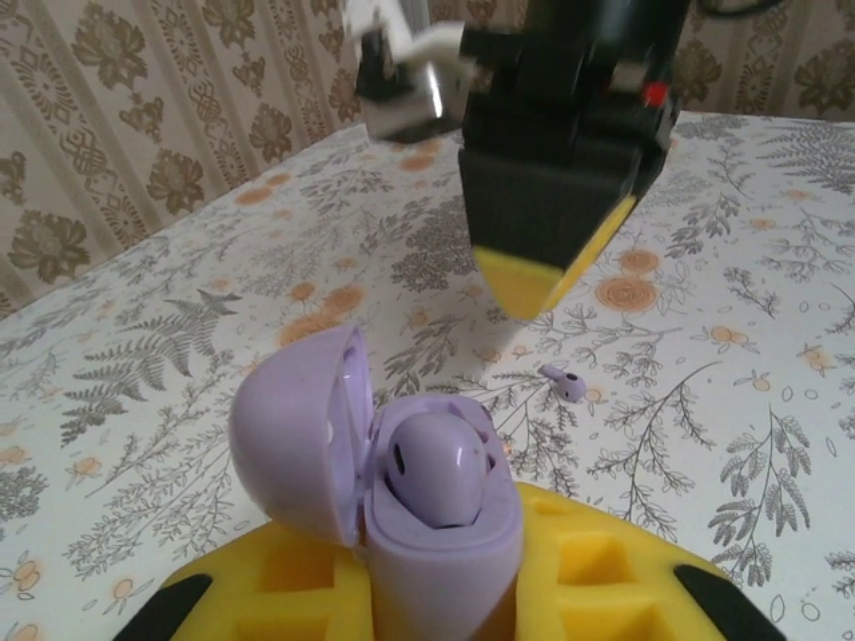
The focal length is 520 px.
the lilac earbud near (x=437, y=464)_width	0.013 meters.
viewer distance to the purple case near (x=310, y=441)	0.057 meters.
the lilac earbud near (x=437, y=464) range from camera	0.061 meters.
